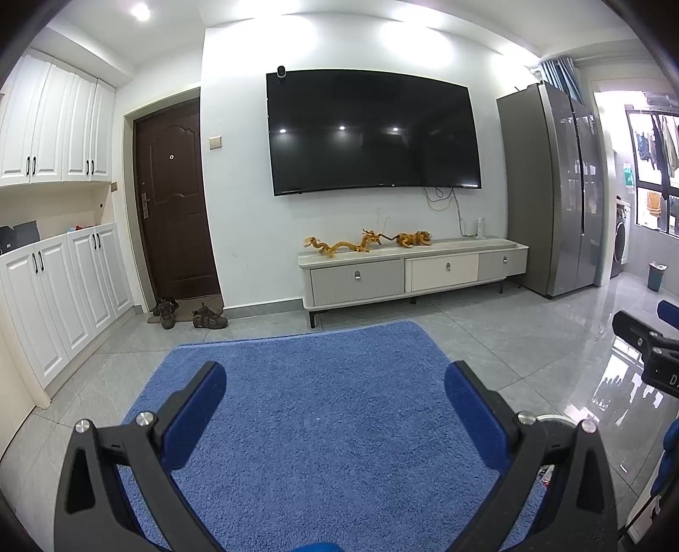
The camera is separated from the spot at 210,285 by 7.7 feet.
The estimated depth of the spot at 374,350 from the camera is 1.7 feet.
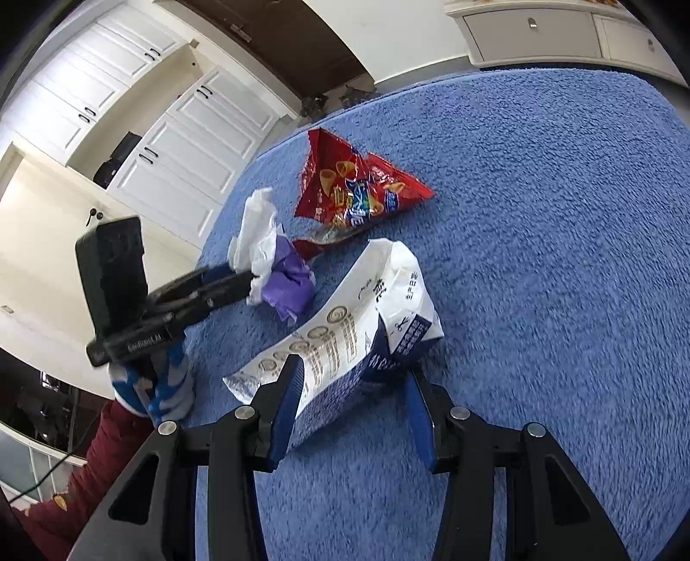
The camera is separated from the spot at 400,73 by 3.6 feet.
The estimated depth of the spot at 459,77 from the camera is 0.6 feet.
